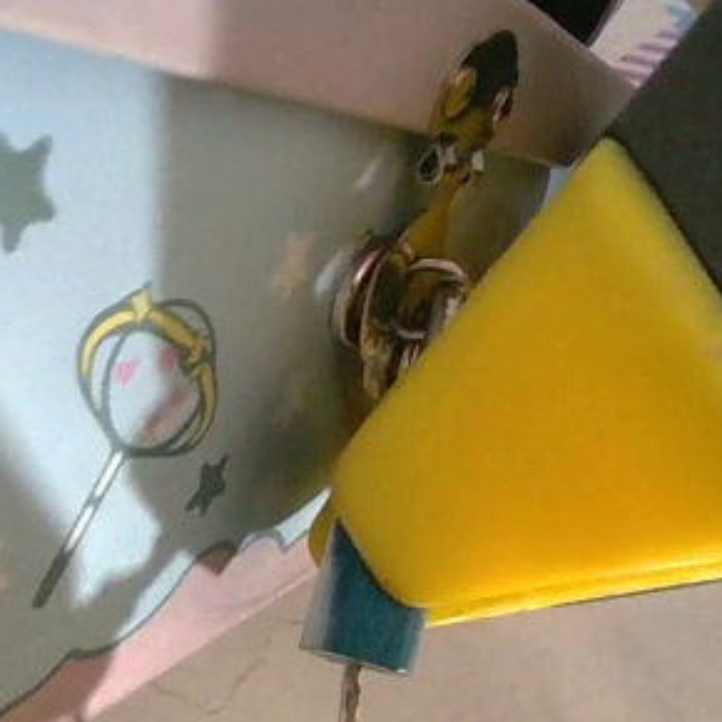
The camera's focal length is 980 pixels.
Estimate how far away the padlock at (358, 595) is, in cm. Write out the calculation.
True span: about 1.0 cm
Opposite edges: (318, 585), (424, 613)
Span in the image = sqrt((424 - 318)^2 + (613 - 585)^2) = 110 px
Depth = focal length * true span / span in the image = 980 * 1.0 / 110 = 8.9 cm
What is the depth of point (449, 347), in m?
0.082
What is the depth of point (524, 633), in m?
0.342
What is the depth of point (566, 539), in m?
0.080
